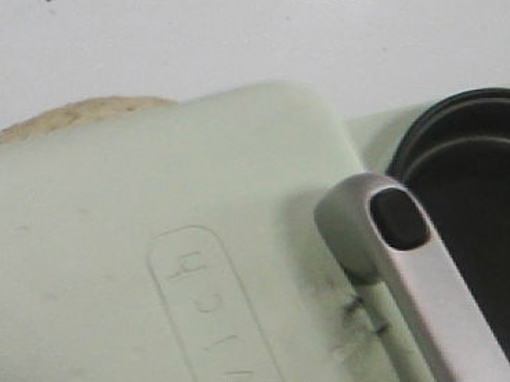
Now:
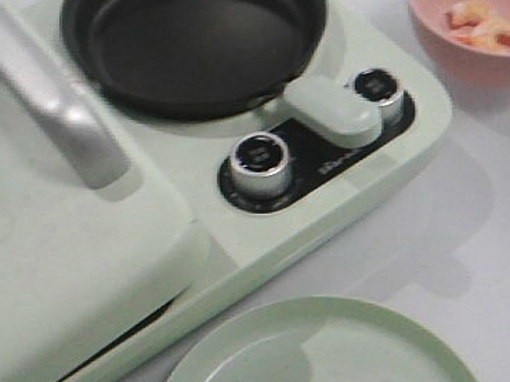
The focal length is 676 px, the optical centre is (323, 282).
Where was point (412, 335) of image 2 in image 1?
out of view
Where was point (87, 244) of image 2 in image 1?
out of view
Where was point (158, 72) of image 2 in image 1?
hidden
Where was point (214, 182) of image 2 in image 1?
out of view
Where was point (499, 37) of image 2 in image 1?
out of view
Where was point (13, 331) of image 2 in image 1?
out of view
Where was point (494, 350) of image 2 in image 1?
out of view
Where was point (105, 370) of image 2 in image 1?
out of view
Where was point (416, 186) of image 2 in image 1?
out of view
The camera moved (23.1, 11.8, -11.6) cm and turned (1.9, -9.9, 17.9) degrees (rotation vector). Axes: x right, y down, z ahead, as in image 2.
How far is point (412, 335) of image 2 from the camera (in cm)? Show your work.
Same point in image 1: out of view, so can't triangulate
Estimated depth ≈ 38.2 cm
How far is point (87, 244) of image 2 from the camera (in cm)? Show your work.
Same point in image 1: out of view, so can't triangulate
Estimated depth ≈ 30.9 cm
